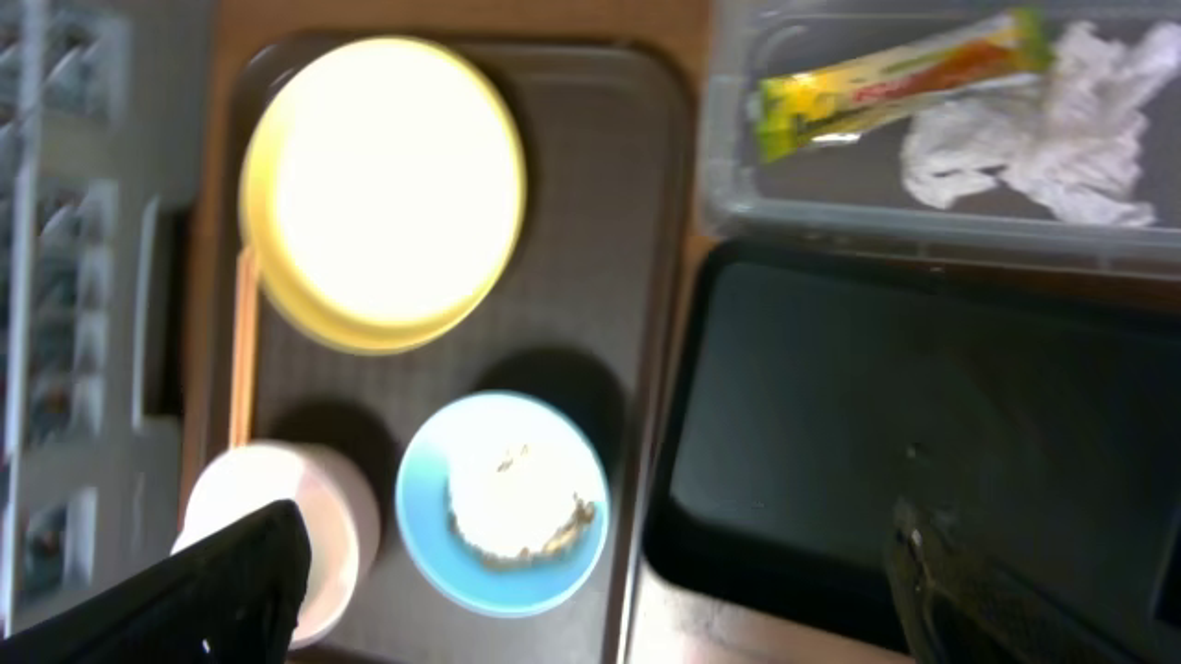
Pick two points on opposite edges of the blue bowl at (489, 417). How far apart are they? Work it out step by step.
True span: about 12.7 cm
Opposite edges: (423, 424), (581, 582)
Span in pixels = sqrt((581 - 423)^2 + (582 - 424)^2) = 223 px
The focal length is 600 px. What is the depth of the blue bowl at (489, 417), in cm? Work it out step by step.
Distance from the camera = focal length * true span / span in pixels = 600 * 12.7 / 223 = 34.2 cm
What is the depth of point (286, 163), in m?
0.38
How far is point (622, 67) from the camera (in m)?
0.34
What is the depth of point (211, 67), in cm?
40.7
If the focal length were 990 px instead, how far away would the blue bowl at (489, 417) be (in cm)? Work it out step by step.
Distance from the camera = focal length * true span / span in pixels = 990 * 12.7 / 223 = 56.4 cm
